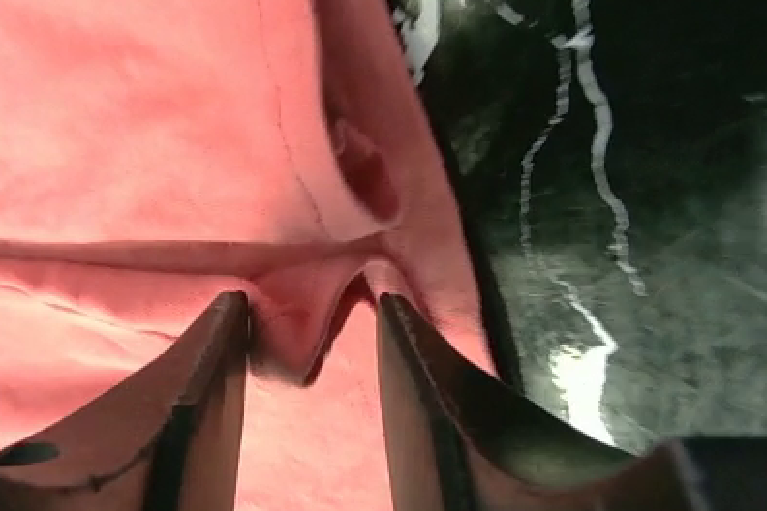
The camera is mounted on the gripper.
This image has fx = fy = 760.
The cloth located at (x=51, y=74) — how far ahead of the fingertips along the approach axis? 0.048 meters
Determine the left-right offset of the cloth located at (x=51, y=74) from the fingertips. 0.057 meters to the left
